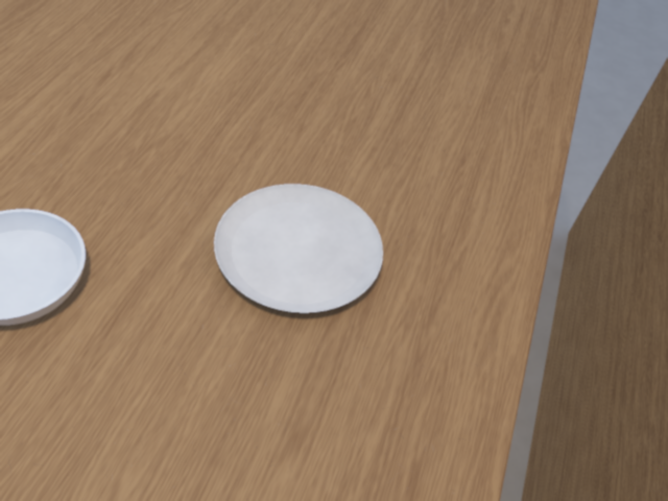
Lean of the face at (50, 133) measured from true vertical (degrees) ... 90 degrees
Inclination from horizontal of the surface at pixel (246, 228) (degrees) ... 0 degrees
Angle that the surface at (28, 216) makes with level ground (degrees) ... 71 degrees
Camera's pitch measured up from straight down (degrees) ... 41 degrees
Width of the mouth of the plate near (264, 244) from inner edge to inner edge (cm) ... 18.2 centimeters
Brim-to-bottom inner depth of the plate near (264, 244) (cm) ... 1.2 centimeters
